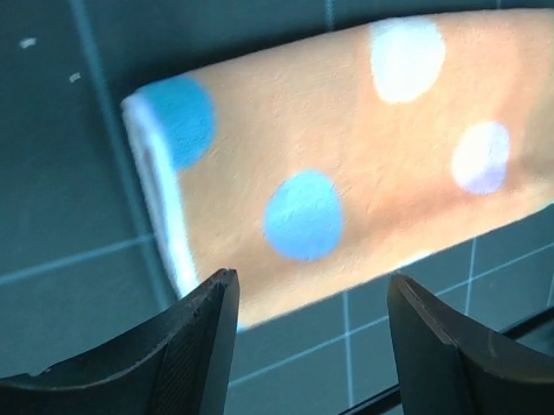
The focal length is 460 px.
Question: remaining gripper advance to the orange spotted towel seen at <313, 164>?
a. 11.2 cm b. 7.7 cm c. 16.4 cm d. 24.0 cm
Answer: b.

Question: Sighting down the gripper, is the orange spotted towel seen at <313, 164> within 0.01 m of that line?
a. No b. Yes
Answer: a.

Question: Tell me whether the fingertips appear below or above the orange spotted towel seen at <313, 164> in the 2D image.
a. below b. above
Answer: a.

